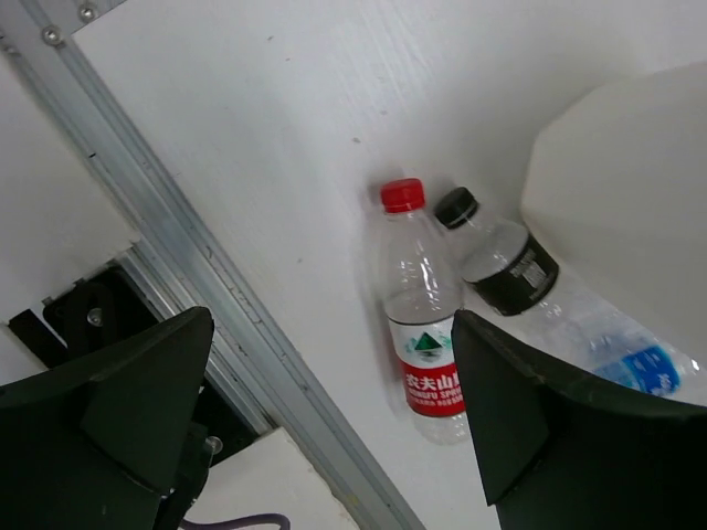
[request] depth from camera for the spot at 91,253
(A) 217.9 cm
(B) 115.5 cm
(C) 32.5 cm
(D) 61.2 cm
[reply] C
[request] distance from the spot at 156,207 to the spot at 91,253?
(A) 2.9 cm
(B) 0.7 cm
(C) 5.9 cm
(D) 1.4 cm
[reply] C
[request] Check which of the spot at 608,337 and the spot at 252,170 is farther from the camera.
(A) the spot at 252,170
(B) the spot at 608,337
[reply] B
[request] Can you tell how far the spot at 270,38 is from the camera?
(A) 30.6 cm
(B) 8.7 cm
(C) 20.1 cm
(D) 13.2 cm
[reply] A
[request] Tell me the distance between the camera and the spot at 196,243.
(A) 34.4 cm
(B) 16.9 cm
[reply] A
[request] What is the depth value of the spot at 64,171?
(A) 30.4 cm
(B) 18.8 cm
(C) 49.4 cm
(D) 11.6 cm
[reply] A
[request] How far does the spot at 156,207 lie from the point of view of this shot?
(A) 33.1 cm
(B) 20.2 cm
(C) 7.5 cm
(D) 12.3 cm
[reply] A
